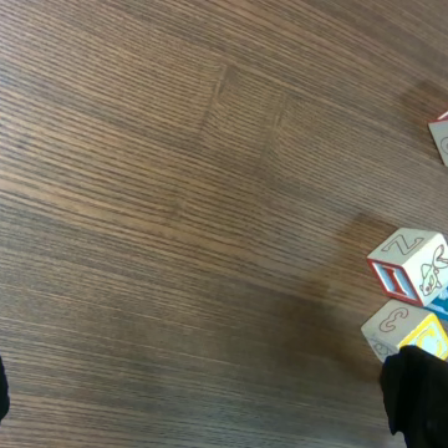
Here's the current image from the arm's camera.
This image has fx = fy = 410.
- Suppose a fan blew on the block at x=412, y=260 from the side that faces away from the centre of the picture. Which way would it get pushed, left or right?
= left
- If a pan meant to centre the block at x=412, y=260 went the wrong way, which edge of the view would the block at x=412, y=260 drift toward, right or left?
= right
